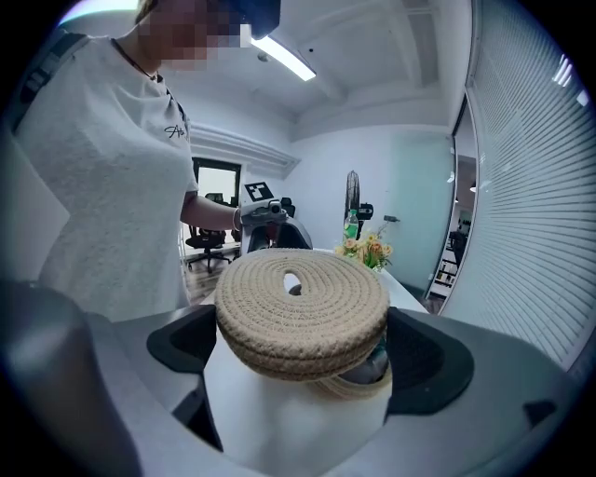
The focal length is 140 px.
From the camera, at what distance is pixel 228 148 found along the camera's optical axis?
2158 mm

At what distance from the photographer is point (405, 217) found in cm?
170.1

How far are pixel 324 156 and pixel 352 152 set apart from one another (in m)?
0.556

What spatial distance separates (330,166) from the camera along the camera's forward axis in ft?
7.805

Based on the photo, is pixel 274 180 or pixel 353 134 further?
pixel 274 180

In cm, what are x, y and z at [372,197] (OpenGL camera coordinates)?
(112.3, 66.7, -198.5)

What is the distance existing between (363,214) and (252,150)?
7.584 ft

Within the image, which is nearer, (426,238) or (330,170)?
(426,238)

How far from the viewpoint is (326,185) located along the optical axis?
2487mm

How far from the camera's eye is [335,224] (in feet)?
8.084

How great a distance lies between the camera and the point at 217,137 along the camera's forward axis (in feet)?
5.700

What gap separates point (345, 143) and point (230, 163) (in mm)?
2213

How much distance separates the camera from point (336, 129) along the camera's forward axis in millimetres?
2170

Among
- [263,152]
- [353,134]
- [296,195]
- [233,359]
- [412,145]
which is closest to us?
[233,359]

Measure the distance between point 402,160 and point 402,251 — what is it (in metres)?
1.304

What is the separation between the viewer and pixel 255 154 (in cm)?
249.8

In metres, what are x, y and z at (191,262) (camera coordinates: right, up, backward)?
(-1.717, -0.350, -1.918)

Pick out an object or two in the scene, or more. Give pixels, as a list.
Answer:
- box (358, 386)
